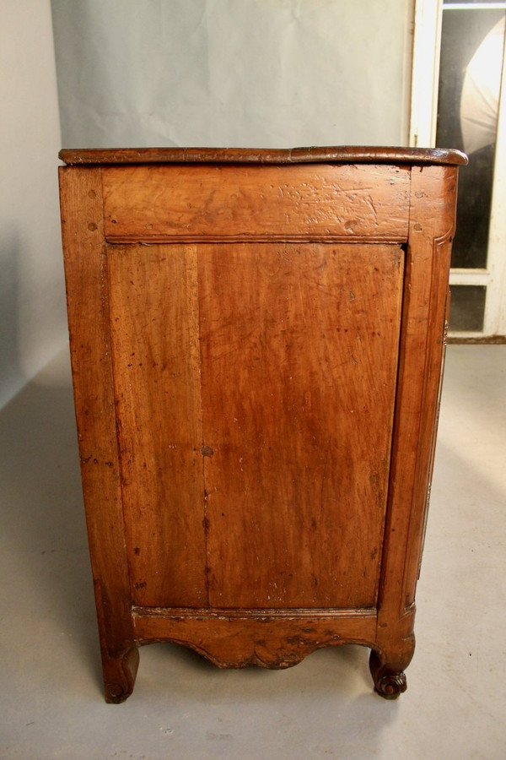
**Give me the depth of the glass window pane located at (467, 308). (in metres) Return JSON.**
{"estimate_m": 4.94}

**Give me the depth of the wooden sideboard located at (258, 397). (in metres) Return JSON.**
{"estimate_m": 1.90}

**Give me the depth of the carved cabriole foot located at (121, 675). (in metres) Return JSON.**
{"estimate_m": 2.06}

**Give me the depth of the cabinet top molding located at (264, 155). (in metres) Return JSON.**
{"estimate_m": 1.76}

